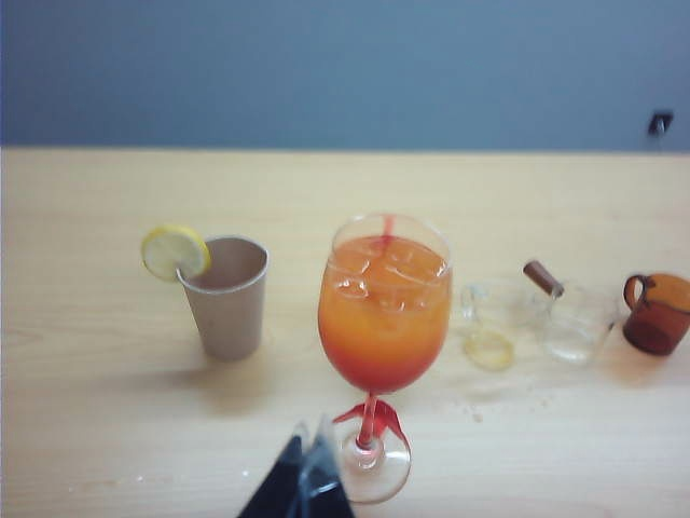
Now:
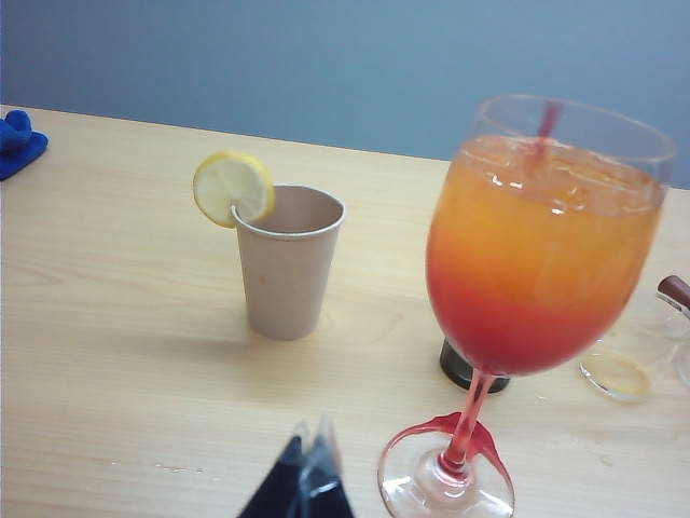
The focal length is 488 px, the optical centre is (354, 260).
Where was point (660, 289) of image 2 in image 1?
[524, 271]
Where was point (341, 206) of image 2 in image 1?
[265, 252]
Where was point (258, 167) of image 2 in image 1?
[193, 237]
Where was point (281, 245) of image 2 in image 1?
[222, 299]
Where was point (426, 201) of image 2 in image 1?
[344, 204]
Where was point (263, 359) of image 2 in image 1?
[221, 380]
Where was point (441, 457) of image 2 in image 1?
[357, 438]
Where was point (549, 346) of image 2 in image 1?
[398, 383]
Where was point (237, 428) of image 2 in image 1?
[208, 440]
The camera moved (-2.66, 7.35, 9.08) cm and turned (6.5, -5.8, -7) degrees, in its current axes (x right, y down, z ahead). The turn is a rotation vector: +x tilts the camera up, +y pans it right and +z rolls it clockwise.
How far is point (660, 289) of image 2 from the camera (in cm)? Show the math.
Same point in image 1: (524, 271)
Lens distortion: small
With the camera's turn undone = (524, 271) rotated by (-6.5, 5.8, 7) degrees = (578, 353)
Parallax in x = 578 - 660 = -82 px
Pixels from centre = 578 - 354 = 224 px
Depth = (focal length * move right - pixels from centre * move ahead) / parallax = (488 * (-2.66) - 224 * 9.08) / (-82) = (-1298.08 - 2033.92) / (-82) = -3332 / (-82) = 40.6 cm
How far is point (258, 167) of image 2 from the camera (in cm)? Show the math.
Same point in image 1: (193, 237)
Lens distortion: small
With the camera's turn undone = (193, 237) rotated by (-6.5, 5.8, 7) degrees = (247, 276)
Parallax in y = 276 - 167 = 109 px
Pixels from centre = 276 - 260 = 16 px
Depth = (focal length * move down - pixels from centre * move ahead) / parallax = (488 * 7.35 - 16 * 9.08) / 109 = (3586.8 - 145.28) / 109 = 3441.52 / 109 = 31.6 cm
